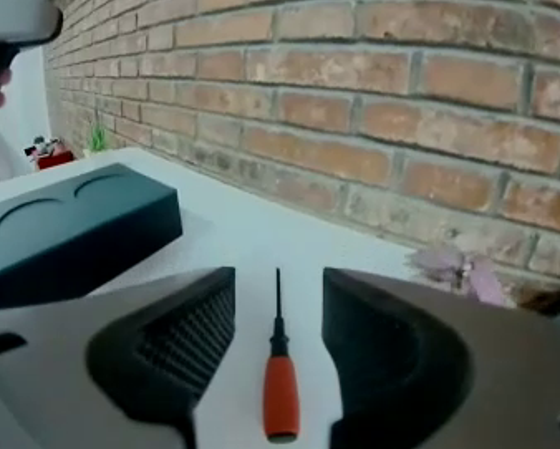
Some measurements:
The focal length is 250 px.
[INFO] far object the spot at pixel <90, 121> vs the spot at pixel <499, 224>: The spot at pixel <90, 121>.
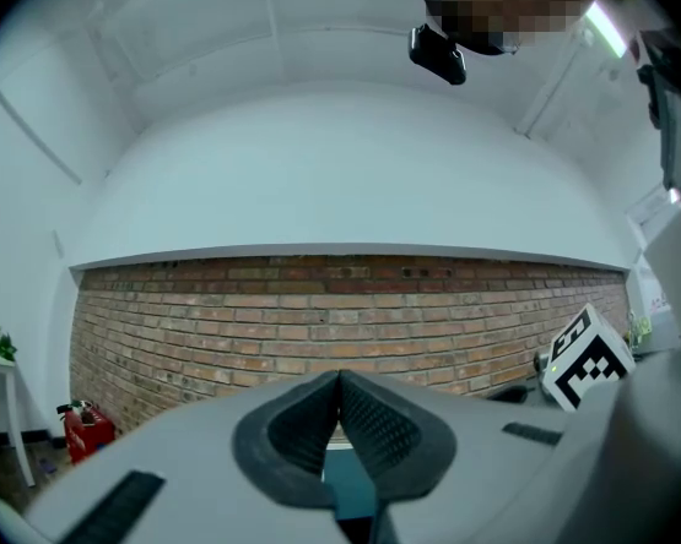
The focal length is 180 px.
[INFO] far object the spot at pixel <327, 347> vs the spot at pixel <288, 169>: The spot at pixel <288, 169>.
